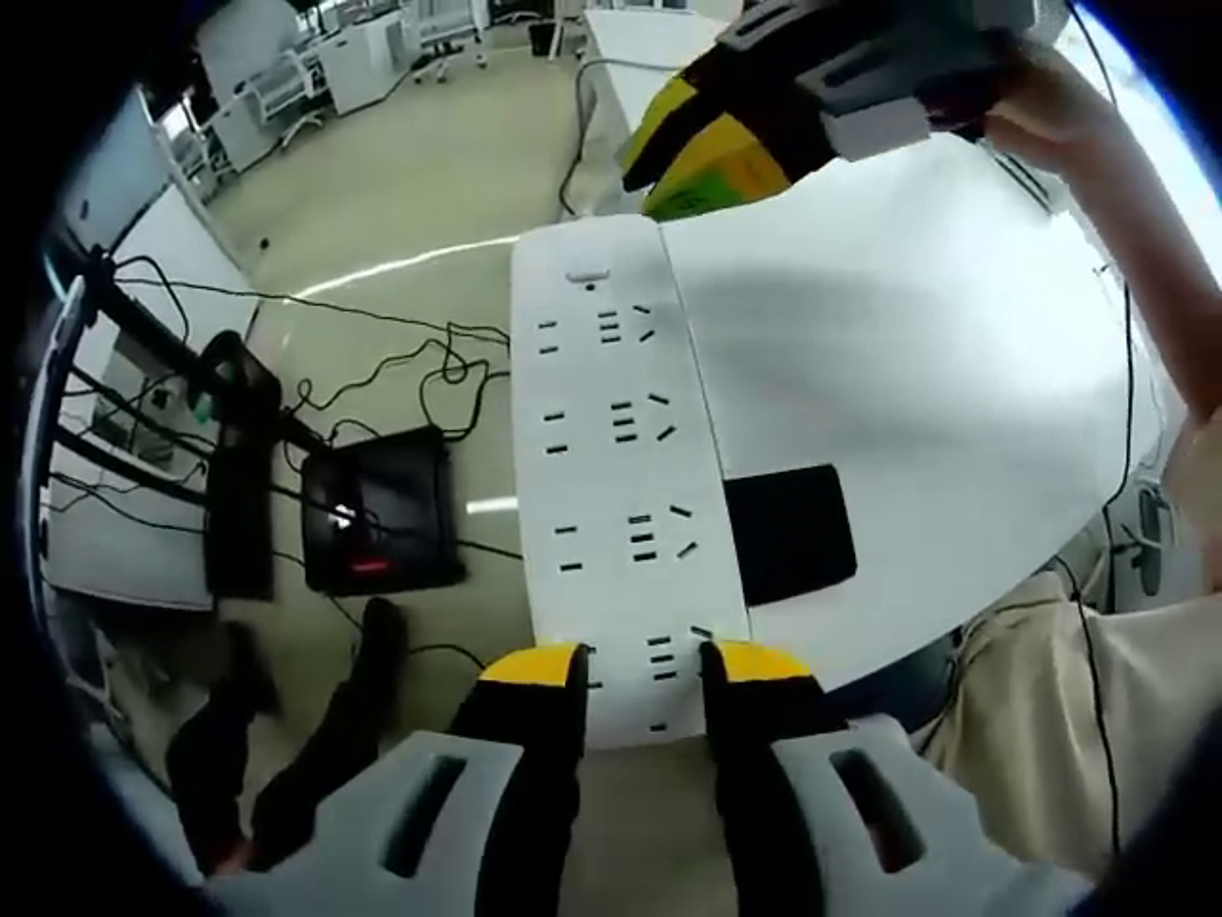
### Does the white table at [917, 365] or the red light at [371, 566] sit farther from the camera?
The red light.

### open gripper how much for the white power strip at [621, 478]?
0.071 m.

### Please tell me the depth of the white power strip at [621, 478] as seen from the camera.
0.139 m.

